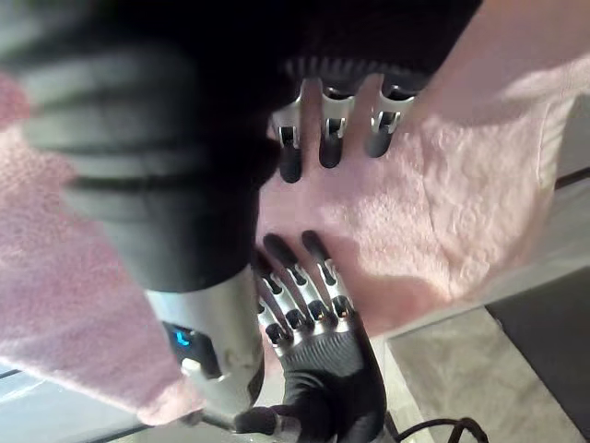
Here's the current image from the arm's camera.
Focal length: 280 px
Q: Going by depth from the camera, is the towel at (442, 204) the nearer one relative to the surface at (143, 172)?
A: no
